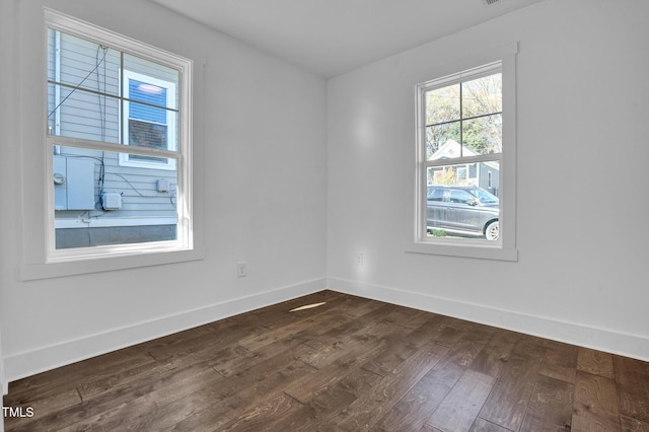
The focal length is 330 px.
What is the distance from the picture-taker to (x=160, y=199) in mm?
2703

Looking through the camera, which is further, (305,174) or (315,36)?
(305,174)

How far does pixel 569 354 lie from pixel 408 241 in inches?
60.9

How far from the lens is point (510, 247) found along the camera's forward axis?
2.75m

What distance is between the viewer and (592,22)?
7.78ft

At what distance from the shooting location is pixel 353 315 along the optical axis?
308 cm

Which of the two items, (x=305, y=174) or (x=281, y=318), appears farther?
(x=305, y=174)

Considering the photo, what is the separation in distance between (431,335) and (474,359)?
0.44 m

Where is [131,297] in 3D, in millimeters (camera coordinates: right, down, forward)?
(-1443, 610, 2455)

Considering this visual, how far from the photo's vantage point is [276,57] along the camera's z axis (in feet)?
11.4

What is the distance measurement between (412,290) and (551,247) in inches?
50.7

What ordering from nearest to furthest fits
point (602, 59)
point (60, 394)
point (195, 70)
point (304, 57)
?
point (60, 394), point (602, 59), point (195, 70), point (304, 57)

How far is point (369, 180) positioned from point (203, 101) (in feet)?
6.15

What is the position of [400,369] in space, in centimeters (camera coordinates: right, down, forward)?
(47, 96, 206)

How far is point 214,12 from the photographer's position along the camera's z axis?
106 inches

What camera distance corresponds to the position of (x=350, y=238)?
153 inches

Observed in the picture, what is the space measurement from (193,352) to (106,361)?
0.53m

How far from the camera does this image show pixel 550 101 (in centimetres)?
254

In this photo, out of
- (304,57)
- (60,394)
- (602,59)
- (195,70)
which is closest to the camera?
(60,394)

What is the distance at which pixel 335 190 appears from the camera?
4.05 m

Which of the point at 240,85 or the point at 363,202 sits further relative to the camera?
the point at 363,202

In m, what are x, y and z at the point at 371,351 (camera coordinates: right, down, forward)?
(0.33, 0.96, 2.32)

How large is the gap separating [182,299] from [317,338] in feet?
3.90
